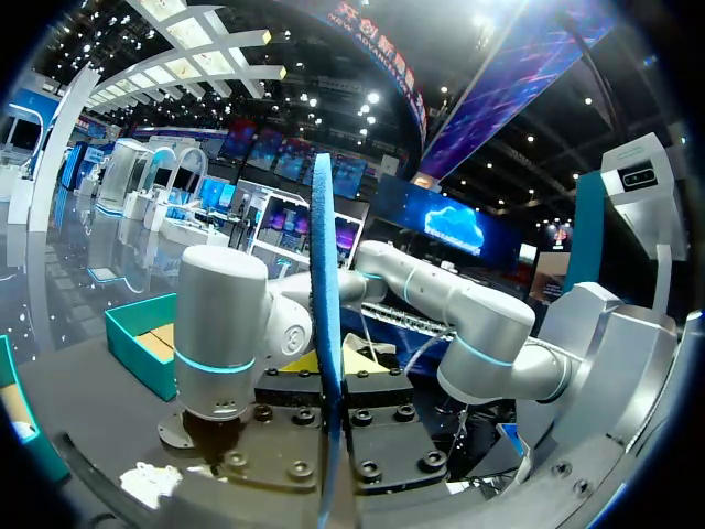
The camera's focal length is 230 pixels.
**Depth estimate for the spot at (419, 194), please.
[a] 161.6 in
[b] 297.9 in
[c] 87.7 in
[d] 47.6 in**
c

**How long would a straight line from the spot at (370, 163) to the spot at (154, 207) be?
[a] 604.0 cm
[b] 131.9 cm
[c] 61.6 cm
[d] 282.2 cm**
a

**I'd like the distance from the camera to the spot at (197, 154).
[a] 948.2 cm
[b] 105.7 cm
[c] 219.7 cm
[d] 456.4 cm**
d

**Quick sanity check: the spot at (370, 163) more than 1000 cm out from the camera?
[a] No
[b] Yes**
a

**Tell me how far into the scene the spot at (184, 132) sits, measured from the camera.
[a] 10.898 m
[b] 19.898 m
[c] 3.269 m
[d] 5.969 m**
d

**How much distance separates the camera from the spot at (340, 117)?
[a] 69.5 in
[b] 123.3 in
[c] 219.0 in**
c

